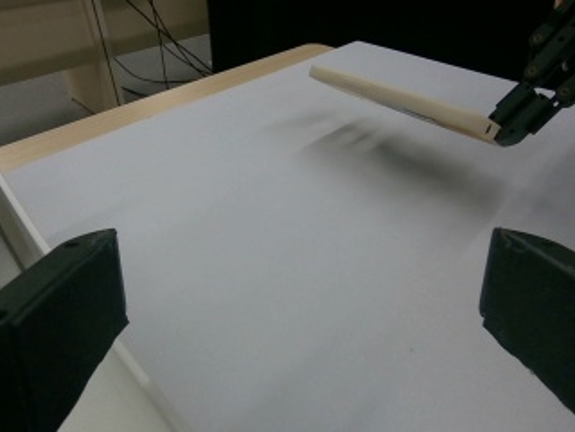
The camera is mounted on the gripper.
Depth to point (13, 265), please. [cm]
24.6 cm
Depth to point (380, 276), please. [cm]
26.9 cm
Depth to point (196, 40), please. [cm]
193.8 cm
